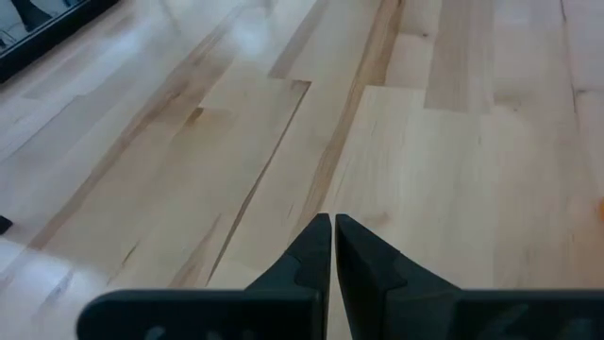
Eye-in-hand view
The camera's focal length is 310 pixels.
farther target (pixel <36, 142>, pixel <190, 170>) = pixel <36, 142>
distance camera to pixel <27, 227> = 20.2 centimetres
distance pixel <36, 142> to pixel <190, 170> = 16.4 centimetres
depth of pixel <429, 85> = 22.1 centimetres
